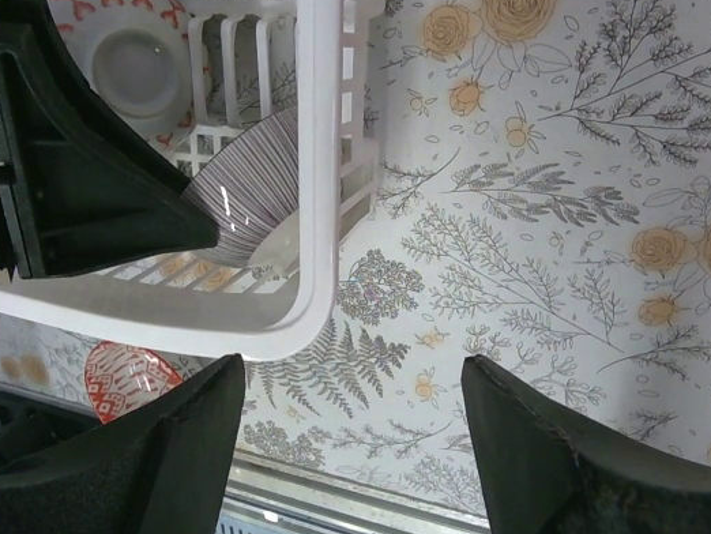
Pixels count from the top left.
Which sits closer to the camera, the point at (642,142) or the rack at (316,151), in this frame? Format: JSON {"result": "rack at (316,151)"}
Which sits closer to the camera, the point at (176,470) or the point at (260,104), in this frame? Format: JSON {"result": "point at (176,470)"}
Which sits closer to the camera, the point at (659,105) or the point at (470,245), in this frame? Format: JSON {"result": "point at (659,105)"}
